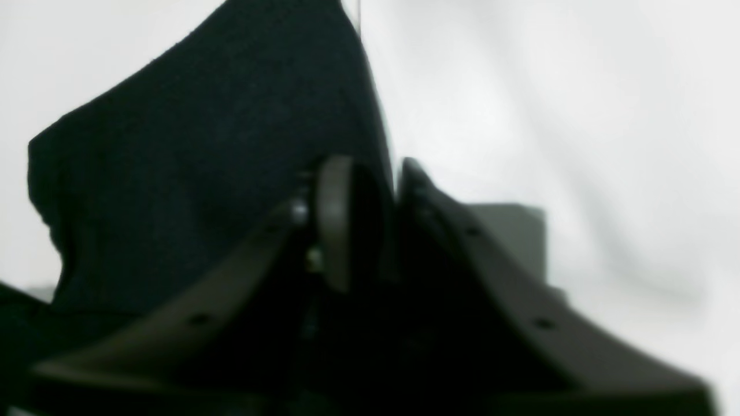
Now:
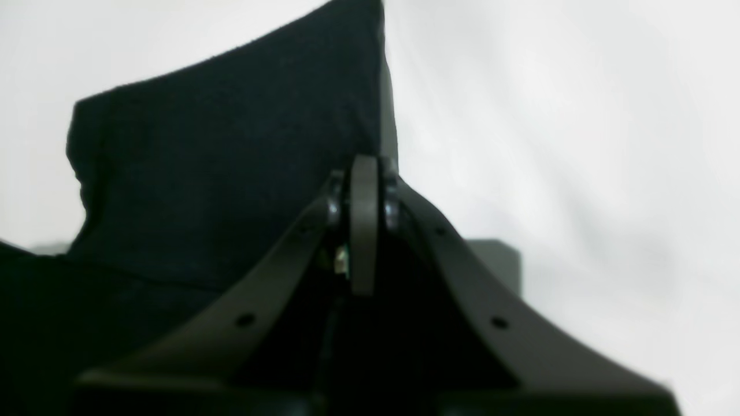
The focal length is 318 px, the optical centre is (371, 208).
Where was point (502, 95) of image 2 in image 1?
[509, 70]
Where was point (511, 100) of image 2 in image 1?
[521, 75]
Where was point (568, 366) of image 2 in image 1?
on the gripper
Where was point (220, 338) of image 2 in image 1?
on the gripper
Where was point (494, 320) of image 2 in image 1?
on the gripper
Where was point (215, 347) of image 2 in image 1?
on the gripper
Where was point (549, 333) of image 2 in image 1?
on the gripper
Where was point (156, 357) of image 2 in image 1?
on the gripper
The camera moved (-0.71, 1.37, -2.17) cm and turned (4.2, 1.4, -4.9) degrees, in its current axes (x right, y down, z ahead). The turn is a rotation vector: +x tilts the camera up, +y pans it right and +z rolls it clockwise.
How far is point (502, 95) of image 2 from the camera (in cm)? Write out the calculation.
Same point in image 1: (509, 70)
Lens distortion: small
With the camera's turn undone = (509, 70) rotated by (-4.2, -1.4, 4.9) degrees = (506, 109)
Shift in y = 109 - 95 = 14 px
Pixels from centre = 109 - 208 = -99 px
Depth = (focal length * move down - pixels from centre * move ahead) / shift = (318 * 1.37 - (-99) * (-2.17)) / 14 = (435.66 - 214.83) / 14 = 220.83 / 14 = 15.8 cm
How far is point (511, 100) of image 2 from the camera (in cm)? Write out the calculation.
Same point in image 1: (521, 75)
Lens distortion: small
With the camera's turn undone = (521, 75) rotated by (-4.2, -1.4, 4.9) degrees = (517, 115)
Shift in y = 115 - 100 = 15 px
Pixels from centre = 115 - 208 = -93 px
Depth = (focal length * move down - pixels from centre * move ahead) / shift = (318 * 1.37 - (-93) * (-2.17)) / 15 = (435.66 - 201.81) / 15 = 233.85 / 15 = 15.6 cm
